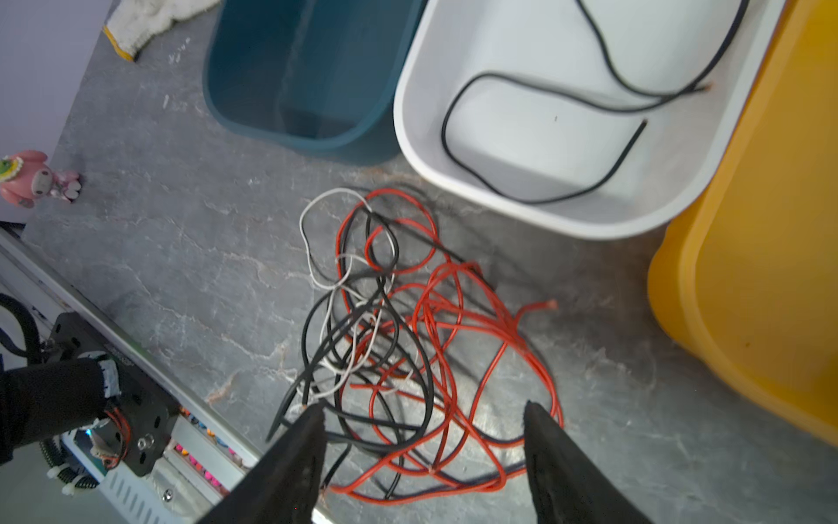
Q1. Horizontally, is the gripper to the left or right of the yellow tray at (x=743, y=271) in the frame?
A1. left

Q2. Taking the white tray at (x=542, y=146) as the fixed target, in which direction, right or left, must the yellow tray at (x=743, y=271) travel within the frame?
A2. left

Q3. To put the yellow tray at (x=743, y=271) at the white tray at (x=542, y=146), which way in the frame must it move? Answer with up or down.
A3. up

